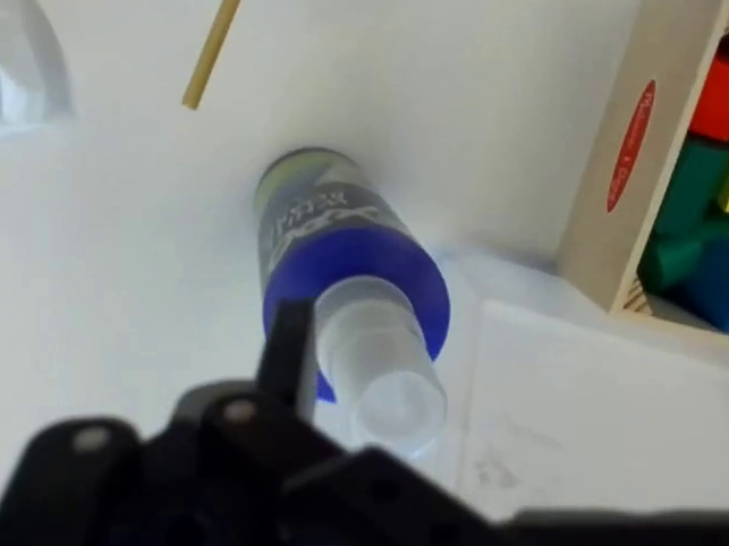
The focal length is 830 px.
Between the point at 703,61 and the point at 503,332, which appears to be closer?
the point at 703,61

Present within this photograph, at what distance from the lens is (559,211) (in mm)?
395

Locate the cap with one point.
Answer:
(380,363)

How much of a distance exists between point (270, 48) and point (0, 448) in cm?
21.7

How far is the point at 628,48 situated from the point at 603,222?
8.2 centimetres

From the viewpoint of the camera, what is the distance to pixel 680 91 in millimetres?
325

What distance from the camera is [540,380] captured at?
413 millimetres

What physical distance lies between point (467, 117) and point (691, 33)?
0.10 metres

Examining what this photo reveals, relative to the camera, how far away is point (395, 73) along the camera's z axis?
1.175 feet

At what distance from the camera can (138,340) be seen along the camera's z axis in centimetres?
37.9

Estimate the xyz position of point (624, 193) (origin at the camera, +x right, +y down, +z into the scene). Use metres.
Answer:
(0.112, -0.034, 0.354)

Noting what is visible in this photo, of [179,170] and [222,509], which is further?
[179,170]

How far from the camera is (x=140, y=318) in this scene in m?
0.38

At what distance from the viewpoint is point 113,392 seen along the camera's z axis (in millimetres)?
385

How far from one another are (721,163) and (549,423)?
0.15 m

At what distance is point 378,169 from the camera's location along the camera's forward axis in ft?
1.22

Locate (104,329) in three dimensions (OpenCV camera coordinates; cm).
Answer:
(-11.5, 2.5, 37.4)

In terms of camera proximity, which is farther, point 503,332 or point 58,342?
point 503,332
